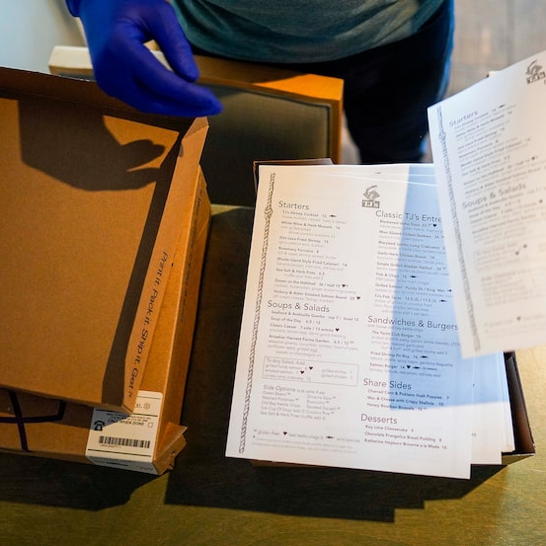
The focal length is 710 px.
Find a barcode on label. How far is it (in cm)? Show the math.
Position in the image: (124, 442)
Edge pixels: (99, 439), (149, 444)
Size in pixels = √((149 - 99)² + (444 - 439)²) = 50 px
Physical size ≈ 4.8 cm
Distance from the camera = focal length × physical size / size in pixels = 710 × 4.8 / 50 = 68.2 cm
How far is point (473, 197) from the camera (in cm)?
64.8
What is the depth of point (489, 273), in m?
0.622
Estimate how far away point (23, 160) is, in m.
0.700
